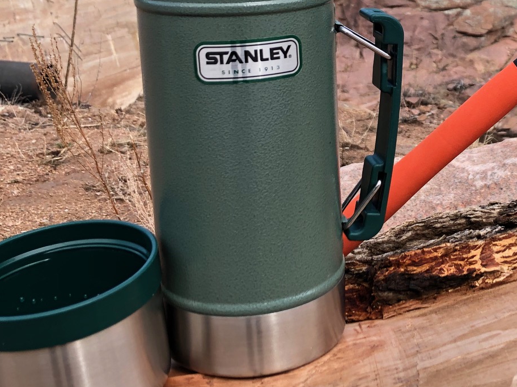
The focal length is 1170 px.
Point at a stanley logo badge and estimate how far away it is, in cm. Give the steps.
Location: (248, 60)
Endpoints: (197, 64), (299, 55)
Span in pixels = sqrt((299 - 197)^2 + (64 - 55)^2) = 102 px
Physical span: about 4.8 cm
Distance from the camera = focal length * physical span / span in pixels = 1170 * 4.8 / 102 = 55.1 cm
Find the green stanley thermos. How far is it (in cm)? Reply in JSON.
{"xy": [249, 109], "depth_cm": 56.0}
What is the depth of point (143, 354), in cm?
55.8
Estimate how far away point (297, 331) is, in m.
0.592
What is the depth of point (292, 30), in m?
0.561
